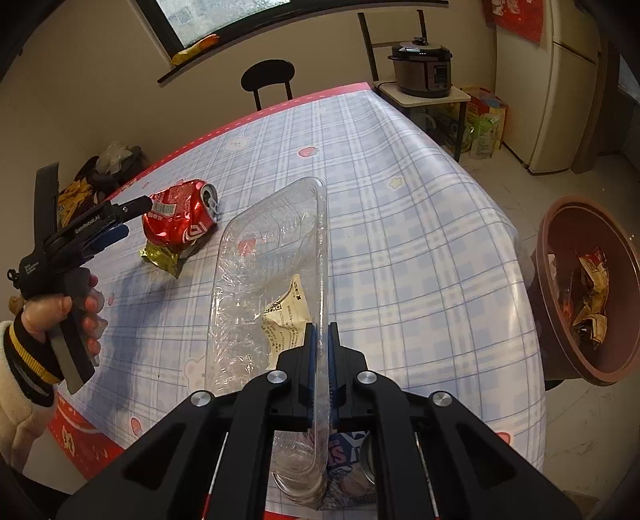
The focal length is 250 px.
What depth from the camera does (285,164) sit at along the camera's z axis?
319 millimetres

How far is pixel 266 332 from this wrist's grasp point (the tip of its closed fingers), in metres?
0.057

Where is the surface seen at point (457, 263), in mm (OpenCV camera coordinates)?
(104, -2, 164)

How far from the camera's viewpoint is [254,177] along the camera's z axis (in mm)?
326

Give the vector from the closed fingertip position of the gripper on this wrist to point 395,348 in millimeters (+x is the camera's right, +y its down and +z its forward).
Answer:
(55, 24, 40)

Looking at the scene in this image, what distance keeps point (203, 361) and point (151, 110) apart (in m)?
1.414

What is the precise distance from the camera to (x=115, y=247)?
390mm

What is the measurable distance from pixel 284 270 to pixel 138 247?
1.090 ft

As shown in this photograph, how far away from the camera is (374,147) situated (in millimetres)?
280

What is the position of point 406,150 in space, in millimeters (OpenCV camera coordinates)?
(97, -127, 239)

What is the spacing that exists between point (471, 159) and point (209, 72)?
1.506 m

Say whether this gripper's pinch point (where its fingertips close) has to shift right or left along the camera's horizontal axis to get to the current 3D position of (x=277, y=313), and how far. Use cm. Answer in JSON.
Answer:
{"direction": "left", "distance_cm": 3.0}

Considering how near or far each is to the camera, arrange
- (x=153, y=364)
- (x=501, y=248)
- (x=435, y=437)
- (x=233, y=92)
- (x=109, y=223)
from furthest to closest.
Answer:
(x=233, y=92), (x=153, y=364), (x=109, y=223), (x=501, y=248), (x=435, y=437)

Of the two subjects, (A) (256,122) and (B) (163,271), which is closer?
(B) (163,271)

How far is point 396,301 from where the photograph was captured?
0.186m

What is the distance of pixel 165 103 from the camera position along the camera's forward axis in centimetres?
90.2

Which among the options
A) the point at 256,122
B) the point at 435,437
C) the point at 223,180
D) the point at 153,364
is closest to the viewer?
the point at 435,437

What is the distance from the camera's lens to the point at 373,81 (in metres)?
1.063

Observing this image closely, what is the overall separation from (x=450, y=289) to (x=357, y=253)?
8.9 cm

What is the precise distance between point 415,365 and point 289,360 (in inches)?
4.36

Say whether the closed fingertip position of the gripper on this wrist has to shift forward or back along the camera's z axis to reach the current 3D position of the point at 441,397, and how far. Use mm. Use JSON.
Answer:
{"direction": "back", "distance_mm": 67}

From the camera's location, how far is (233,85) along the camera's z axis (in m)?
0.950

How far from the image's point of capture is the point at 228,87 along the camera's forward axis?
3.120ft

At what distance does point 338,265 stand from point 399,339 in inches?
3.35

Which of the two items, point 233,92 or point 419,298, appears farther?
point 233,92

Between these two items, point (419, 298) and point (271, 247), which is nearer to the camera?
point (419, 298)

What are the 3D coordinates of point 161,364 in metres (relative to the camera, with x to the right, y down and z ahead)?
(-0.179, 0.112, 0.223)
